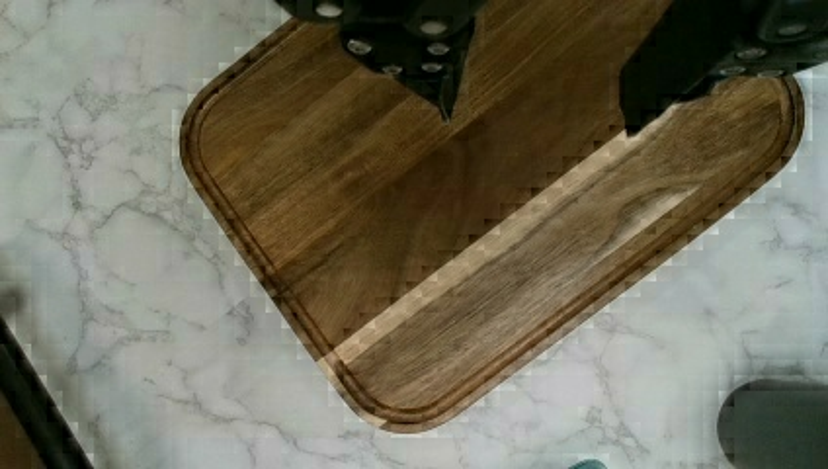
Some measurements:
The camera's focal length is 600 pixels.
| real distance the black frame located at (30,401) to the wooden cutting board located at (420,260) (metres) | 0.270 |
